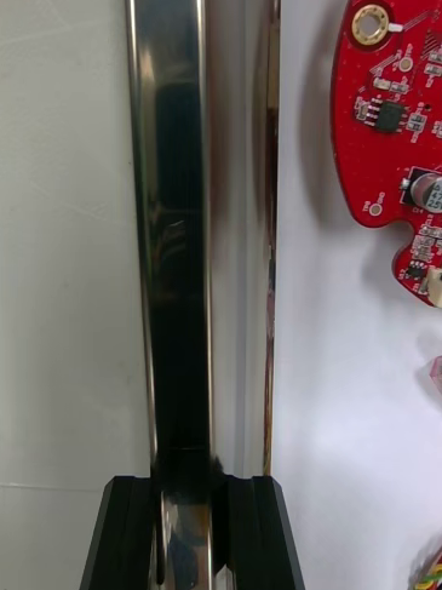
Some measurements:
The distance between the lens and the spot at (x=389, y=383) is 113 mm.
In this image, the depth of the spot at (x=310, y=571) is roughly 135 mm.
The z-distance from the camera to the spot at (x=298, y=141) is 94 mm.
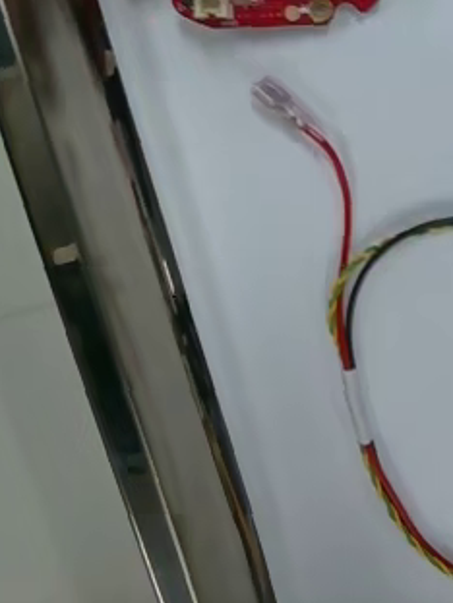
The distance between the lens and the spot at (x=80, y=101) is 195 mm.
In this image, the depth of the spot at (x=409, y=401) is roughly 213 mm.
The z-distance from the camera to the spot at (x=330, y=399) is 219 mm.
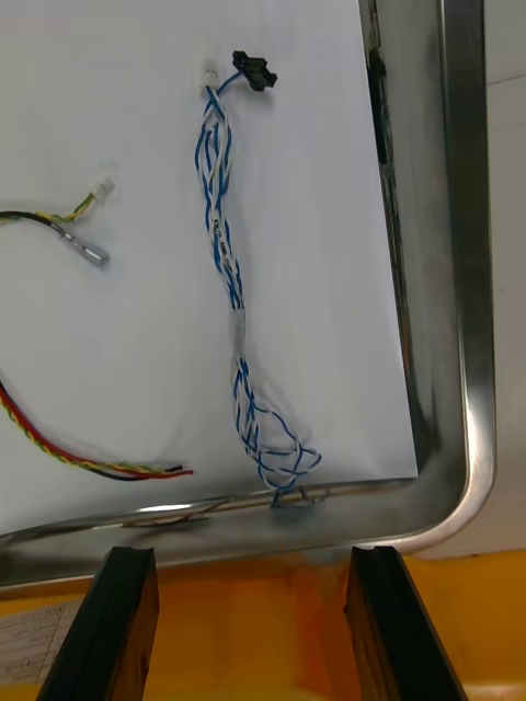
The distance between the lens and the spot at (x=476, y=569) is 208 mm.
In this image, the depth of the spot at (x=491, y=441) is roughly 152 mm.
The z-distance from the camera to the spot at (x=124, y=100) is 143 mm.
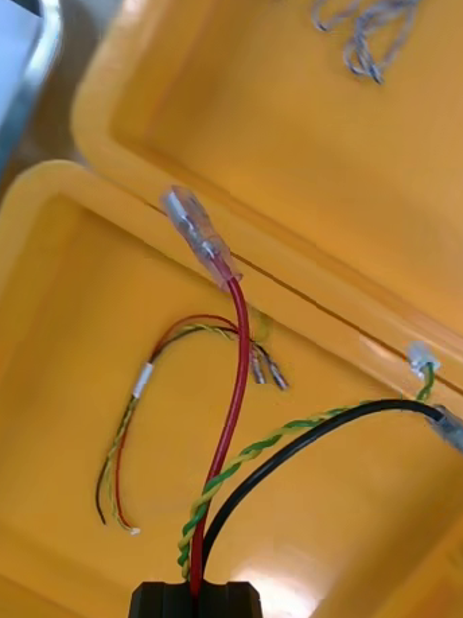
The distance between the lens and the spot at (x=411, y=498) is 342 mm.
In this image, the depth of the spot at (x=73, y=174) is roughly 233 mm.
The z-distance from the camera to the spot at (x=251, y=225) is 241 mm.
